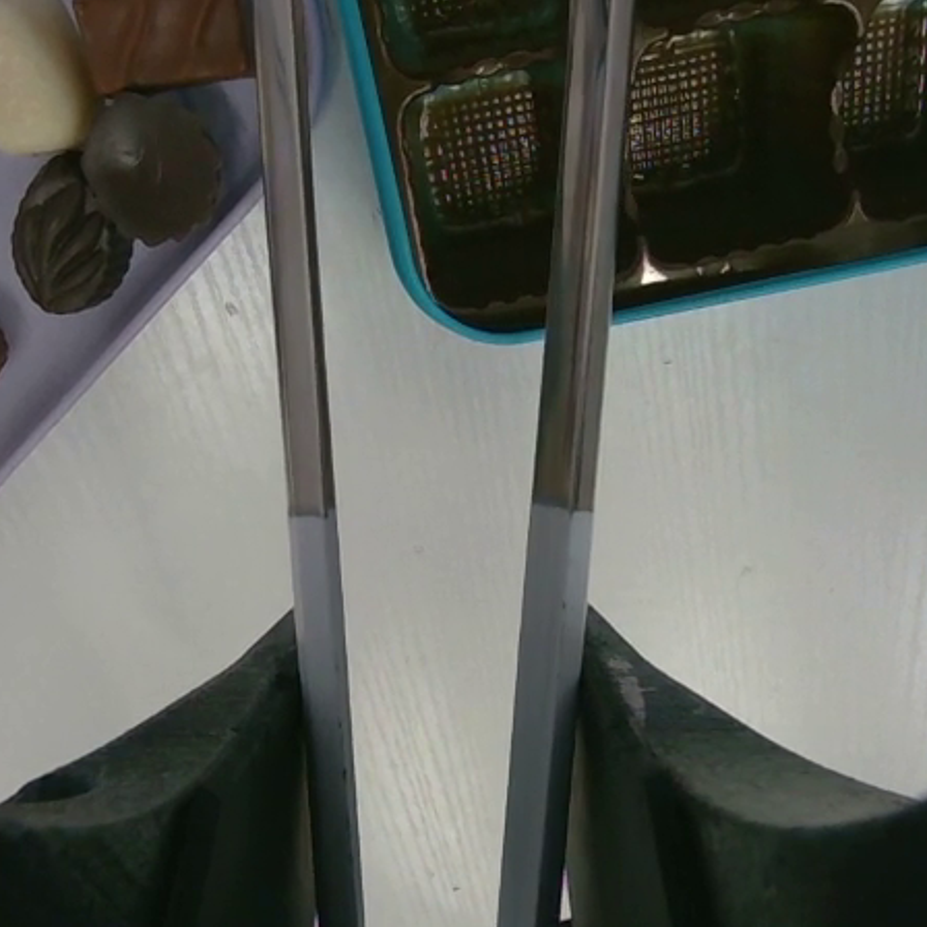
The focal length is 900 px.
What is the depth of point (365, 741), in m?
0.299
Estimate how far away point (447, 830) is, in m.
0.323
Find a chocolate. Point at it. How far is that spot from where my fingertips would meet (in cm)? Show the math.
Where the fingertips would meet: at (443, 608), depth ≈ 14.9 cm
Chocolate: at (71, 245), depth ≈ 19.6 cm
Forward = object depth - fingertip depth = 19.6 - 14.9 = 4.7 cm
Right of the fingertips ≈ -8.3 cm
Down from the fingertips ≈ -7.4 cm
Distance = √(forward² + right² + down²) = √(4.7² + (-8.3)² + (-7.4)²) = 12.1 cm
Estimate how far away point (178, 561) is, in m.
0.259
